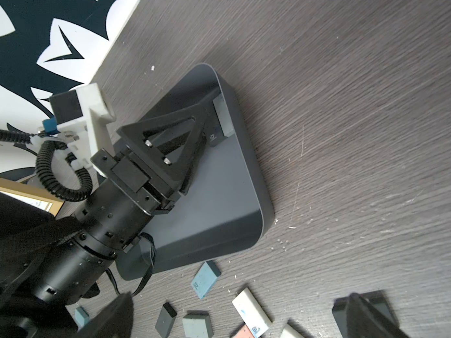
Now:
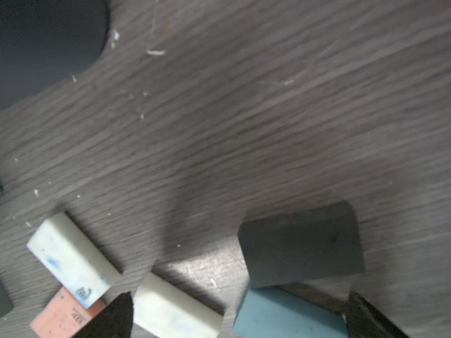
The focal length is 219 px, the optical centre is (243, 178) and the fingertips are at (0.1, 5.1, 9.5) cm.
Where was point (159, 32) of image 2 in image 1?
[293, 221]
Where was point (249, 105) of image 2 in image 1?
[332, 250]
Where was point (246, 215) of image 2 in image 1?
[335, 299]
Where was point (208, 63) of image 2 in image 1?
[314, 233]
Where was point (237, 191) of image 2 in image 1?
[330, 287]
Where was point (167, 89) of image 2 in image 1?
[296, 241]
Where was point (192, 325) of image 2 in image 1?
out of view
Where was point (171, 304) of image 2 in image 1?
out of view
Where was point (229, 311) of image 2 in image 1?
out of view
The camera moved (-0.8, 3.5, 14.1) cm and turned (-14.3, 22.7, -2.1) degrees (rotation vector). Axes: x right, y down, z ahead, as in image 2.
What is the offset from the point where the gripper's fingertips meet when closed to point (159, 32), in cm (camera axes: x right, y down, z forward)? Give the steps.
Match in image 1: (293, 221)
Lens distortion: small, but non-square pixels can throw off triangulation
Estimated depth ≈ 8.3 cm
Right of the camera ≈ -3.2 cm
Down from the camera ≈ -5.2 cm
Offset = (right, down, depth) - fingertips = (-3.2, -5.2, 8.3) - (0.1, 5.1, 9.5) = (-3.3, -10.3, -1.2) cm
Is that point where the fingertips would close? no
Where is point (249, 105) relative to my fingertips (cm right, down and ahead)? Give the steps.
Match in image 1: (332, 250)
Lens distortion: small, but non-square pixels can throw off triangulation
Estimated depth ≈ 8.3 cm
Right of the camera ≈ 0.2 cm
Down from the camera ≈ -2.6 cm
Offset = (right, down, depth) - fingertips = (0.2, -2.6, 8.3) - (0.1, 5.1, 9.5) = (0.1, -7.7, -1.2) cm
Is that point where the fingertips would close? no
